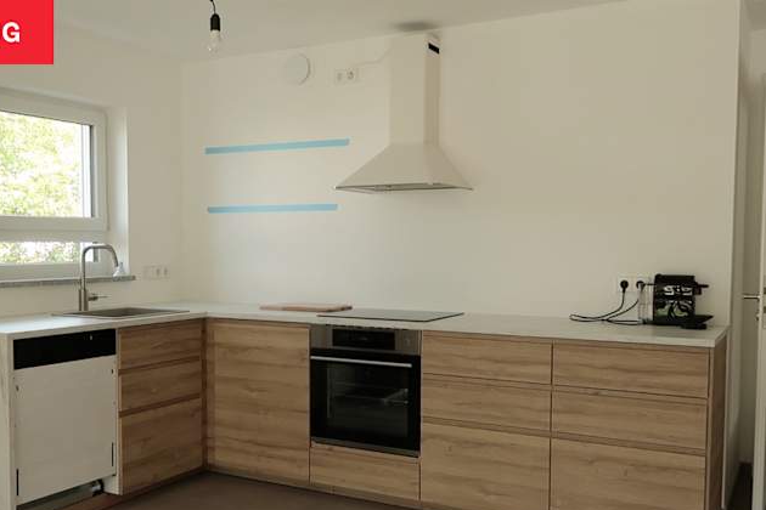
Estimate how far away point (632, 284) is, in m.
3.66
